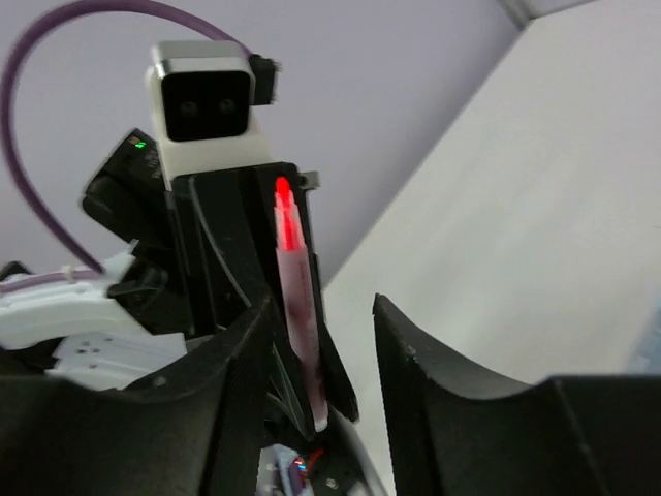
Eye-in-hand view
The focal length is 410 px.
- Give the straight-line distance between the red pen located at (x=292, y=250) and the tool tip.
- 23 mm
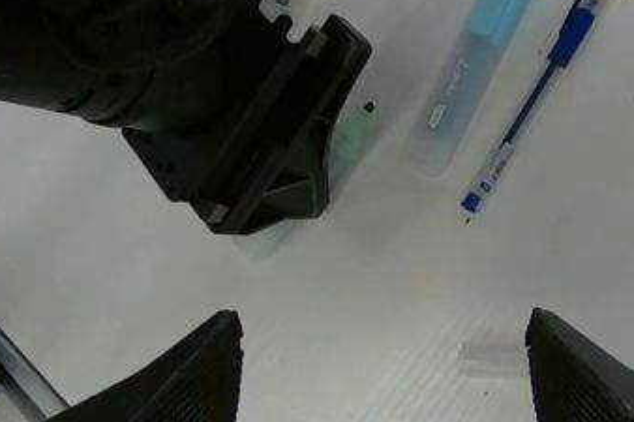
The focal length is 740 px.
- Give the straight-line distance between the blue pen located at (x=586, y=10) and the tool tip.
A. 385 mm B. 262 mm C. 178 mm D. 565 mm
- B
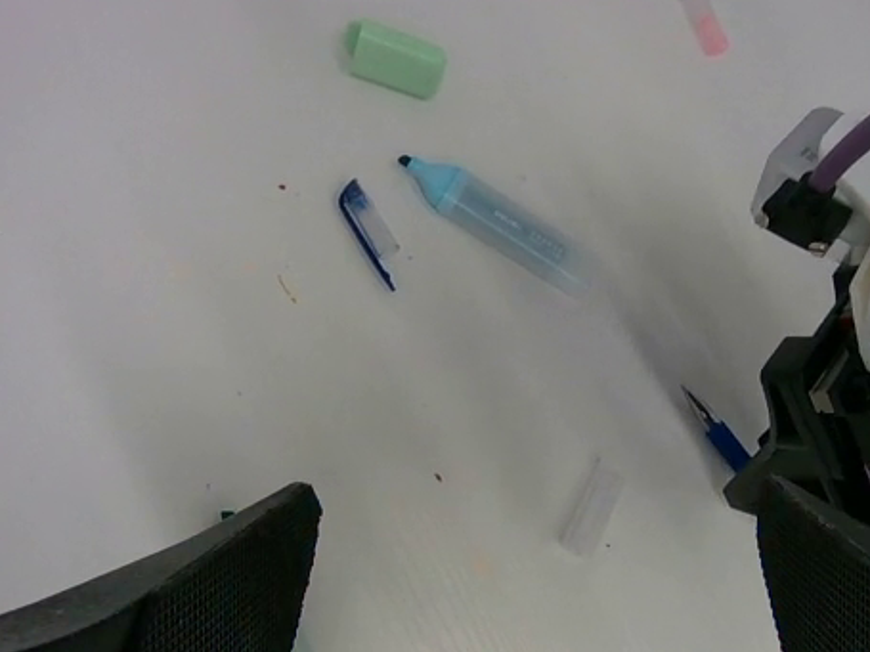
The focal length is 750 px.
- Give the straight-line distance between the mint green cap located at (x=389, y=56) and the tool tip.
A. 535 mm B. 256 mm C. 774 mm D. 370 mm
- B
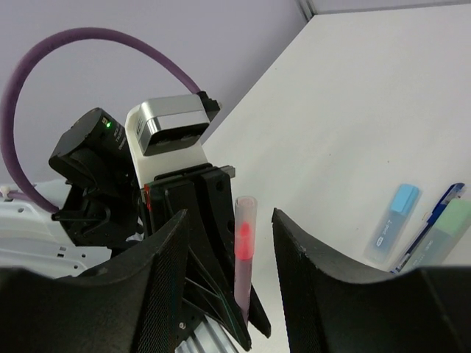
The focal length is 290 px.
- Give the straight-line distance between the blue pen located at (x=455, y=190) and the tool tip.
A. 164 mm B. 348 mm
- B
